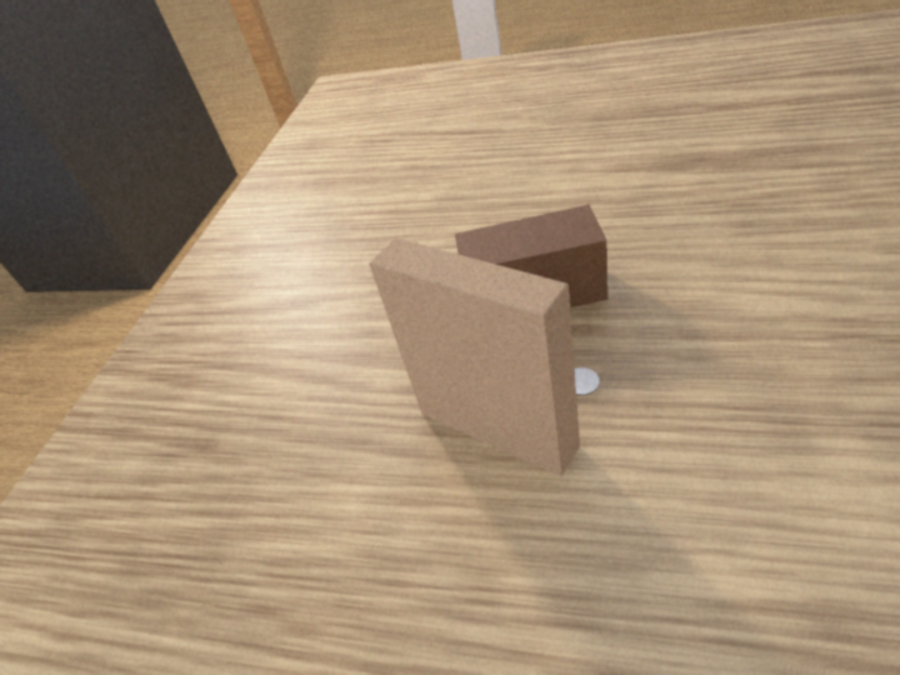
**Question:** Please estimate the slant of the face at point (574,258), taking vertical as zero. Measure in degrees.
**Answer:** 0

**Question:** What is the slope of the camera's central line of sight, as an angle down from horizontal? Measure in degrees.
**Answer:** 44

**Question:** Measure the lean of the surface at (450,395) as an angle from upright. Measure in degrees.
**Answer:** 0

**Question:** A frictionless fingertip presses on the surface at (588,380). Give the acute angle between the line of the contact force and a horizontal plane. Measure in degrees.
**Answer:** 90

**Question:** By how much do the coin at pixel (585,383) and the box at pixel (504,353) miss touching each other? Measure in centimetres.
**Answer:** 3.9

